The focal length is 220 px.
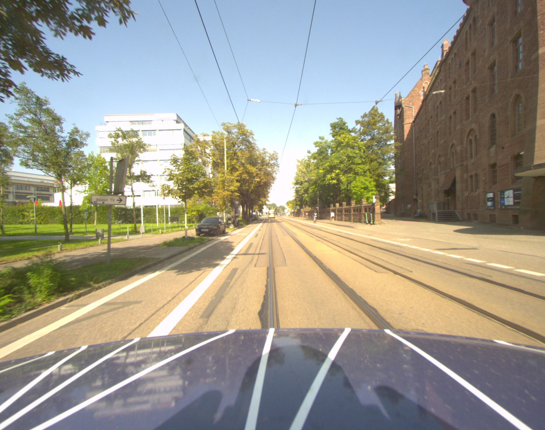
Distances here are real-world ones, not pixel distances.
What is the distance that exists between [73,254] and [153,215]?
32.0 m

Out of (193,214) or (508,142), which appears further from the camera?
(193,214)

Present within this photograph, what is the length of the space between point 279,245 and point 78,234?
1852 centimetres

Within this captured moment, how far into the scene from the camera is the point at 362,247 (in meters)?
10.1

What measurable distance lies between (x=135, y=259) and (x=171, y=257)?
1341mm

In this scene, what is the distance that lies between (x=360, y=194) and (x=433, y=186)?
1090 centimetres

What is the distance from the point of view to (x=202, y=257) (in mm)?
9389

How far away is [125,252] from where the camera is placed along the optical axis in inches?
422

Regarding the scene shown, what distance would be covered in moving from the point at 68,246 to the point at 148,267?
7.42 m

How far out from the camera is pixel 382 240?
1276 cm

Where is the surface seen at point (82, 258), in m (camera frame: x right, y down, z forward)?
(-7.79, 1.80, 9.16)

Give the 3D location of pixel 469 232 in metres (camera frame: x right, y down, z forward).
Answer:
(12.88, 1.16, 14.63)

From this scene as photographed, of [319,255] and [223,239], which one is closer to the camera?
[319,255]

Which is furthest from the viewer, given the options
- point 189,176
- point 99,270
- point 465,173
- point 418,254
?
point 465,173

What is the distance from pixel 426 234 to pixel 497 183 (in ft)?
25.1

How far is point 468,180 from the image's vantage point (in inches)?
873

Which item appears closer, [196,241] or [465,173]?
[196,241]

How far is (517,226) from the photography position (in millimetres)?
14445

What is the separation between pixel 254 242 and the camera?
13320 millimetres

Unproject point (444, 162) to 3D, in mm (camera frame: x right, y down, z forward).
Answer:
(21287, -6528, 27779)

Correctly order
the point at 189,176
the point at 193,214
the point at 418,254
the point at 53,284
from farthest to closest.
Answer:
the point at 193,214
the point at 189,176
the point at 418,254
the point at 53,284

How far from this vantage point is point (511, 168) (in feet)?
49.1

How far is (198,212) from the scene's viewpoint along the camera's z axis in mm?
37837
